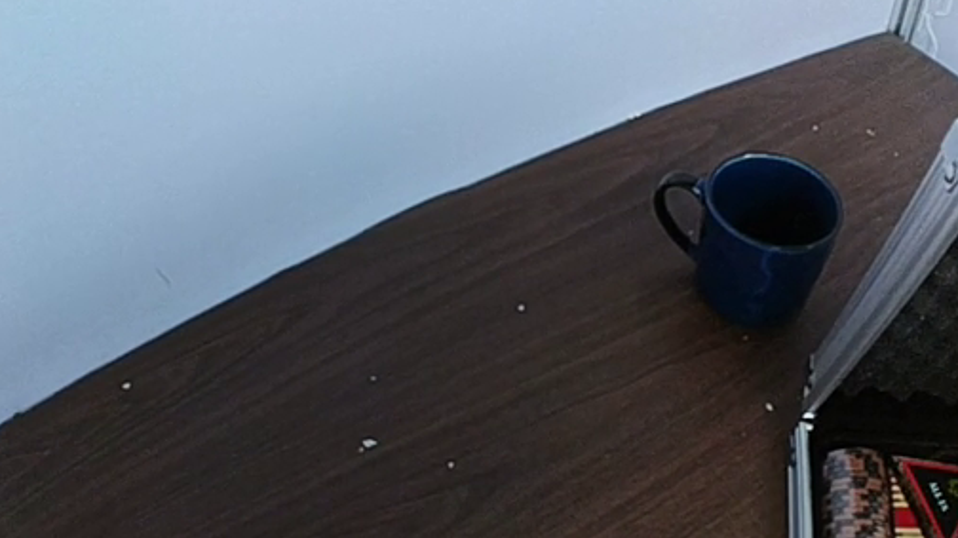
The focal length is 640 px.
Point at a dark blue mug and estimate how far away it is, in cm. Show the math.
Pixel: (770, 221)
Edge pixels: (723, 163), (803, 302)
Size in the image = sqrt((803 - 723)**2 + (302 - 163)**2) = 160 px
Real size ~ 10.4 cm
Distance = focal length * real size / size in the image = 640 * 10.4 / 160 = 41.6 cm
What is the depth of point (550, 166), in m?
0.528
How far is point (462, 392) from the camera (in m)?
0.402
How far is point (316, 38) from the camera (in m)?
0.373
